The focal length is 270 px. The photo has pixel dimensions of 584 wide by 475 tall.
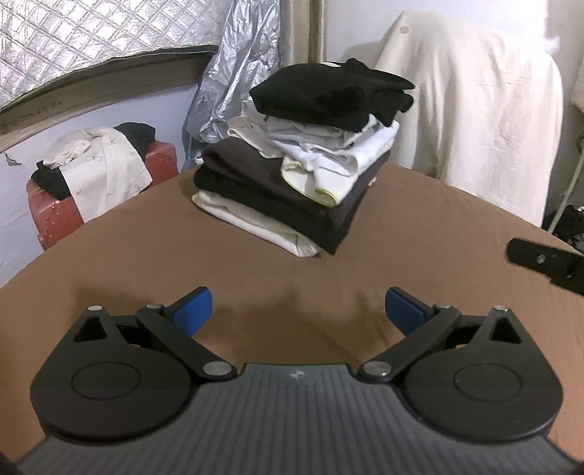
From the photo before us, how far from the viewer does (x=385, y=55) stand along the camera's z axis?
2.715ft

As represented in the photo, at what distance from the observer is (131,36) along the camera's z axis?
484 mm

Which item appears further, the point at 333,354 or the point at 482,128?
the point at 482,128

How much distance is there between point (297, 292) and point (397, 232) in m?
0.26

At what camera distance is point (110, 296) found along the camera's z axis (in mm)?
342

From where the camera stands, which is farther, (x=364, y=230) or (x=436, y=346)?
(x=364, y=230)

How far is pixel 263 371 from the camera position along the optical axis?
6.1 centimetres

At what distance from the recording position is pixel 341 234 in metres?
0.43

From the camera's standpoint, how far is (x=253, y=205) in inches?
17.79

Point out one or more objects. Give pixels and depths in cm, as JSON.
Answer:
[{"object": "black garment", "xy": [328, 95], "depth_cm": 35.4}, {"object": "red suitcase", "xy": [160, 156], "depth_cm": 62.9}, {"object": "cream cloth", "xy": [474, 102], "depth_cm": 68.2}]

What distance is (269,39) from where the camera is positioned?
3.028 ft

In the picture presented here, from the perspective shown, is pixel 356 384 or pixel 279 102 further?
pixel 279 102

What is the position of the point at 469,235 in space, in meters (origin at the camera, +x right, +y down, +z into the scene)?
(0.404, 0.014, 0.542)

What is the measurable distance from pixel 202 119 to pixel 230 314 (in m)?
0.80

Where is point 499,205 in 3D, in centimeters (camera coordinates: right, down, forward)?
(71.4, -8.2, 75.9)

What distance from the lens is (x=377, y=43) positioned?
42.21 inches

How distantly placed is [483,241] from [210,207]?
0.61 meters

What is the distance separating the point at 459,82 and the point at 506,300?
687 millimetres
